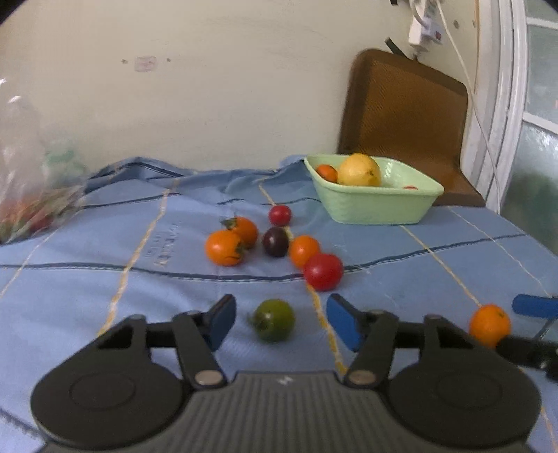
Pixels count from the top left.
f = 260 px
Q1. Please tell me the depth of the big yellow fruit seen at (359, 169) as seen from the camera.
(A) 20.8 inches
(B) 51.0 inches
(C) 32.5 inches
(D) 13.3 inches
A1. D

Q2. Please tell me the depth of the blue cloth as seen from the camera.
(A) 7.6 inches
(B) 3.8 inches
A2. A

Q3. Please tell me the depth of the dark fruit seen at (276, 239) as seen from the camera.
(A) 18.6 inches
(B) 9.1 inches
A3. B

Q4. Please tell me the depth of the red fruit seen at (322, 273) as seen from the camera.
(A) 11.4 inches
(B) 7.5 inches
(C) 26.1 inches
(D) 17.3 inches
A4. B

